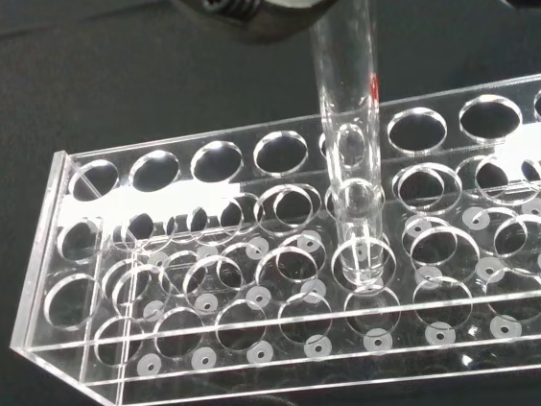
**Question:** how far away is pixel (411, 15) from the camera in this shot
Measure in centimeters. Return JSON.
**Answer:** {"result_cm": 33.2}

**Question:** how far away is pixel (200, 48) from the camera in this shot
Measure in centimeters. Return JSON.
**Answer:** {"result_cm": 35.6}

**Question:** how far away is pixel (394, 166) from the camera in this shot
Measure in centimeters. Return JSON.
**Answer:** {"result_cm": 20.2}

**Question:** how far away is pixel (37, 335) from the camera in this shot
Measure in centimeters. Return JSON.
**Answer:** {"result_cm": 19.0}

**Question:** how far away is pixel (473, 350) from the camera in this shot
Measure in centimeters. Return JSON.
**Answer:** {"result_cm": 22.7}

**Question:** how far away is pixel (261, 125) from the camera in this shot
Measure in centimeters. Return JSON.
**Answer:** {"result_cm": 21.9}

